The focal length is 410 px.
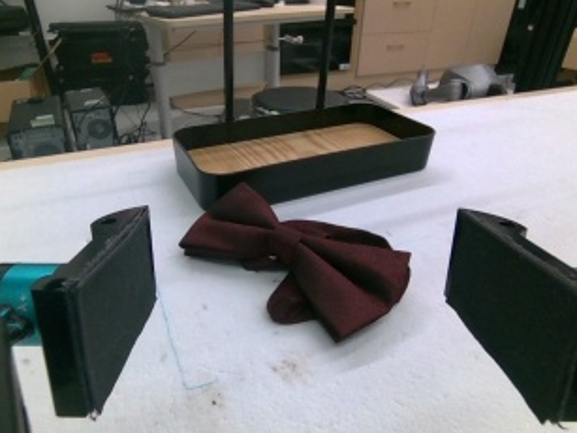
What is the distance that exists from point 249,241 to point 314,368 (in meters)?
0.078

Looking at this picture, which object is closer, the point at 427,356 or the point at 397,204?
the point at 427,356

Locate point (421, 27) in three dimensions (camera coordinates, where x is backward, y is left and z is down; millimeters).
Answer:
(-2987, -957, -1363)

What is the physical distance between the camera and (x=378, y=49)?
294.4cm

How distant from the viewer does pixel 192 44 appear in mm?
2368

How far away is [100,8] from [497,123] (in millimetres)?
2818

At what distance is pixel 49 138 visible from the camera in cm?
125.7

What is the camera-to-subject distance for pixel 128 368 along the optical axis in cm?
17.0

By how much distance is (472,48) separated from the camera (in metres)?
3.261

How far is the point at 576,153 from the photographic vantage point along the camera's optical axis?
386 mm

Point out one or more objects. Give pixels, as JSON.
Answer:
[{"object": "bow tie", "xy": [305, 260]}, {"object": "tray", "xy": [305, 157]}]

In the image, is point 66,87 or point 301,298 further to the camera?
point 66,87

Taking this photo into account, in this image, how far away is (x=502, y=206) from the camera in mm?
298

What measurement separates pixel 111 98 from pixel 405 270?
276.8 cm

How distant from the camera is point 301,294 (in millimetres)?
205

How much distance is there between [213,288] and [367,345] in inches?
3.25

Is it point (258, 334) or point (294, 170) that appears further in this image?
point (294, 170)

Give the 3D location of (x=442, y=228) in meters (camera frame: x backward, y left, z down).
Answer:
(-0.271, -0.099, 0.008)
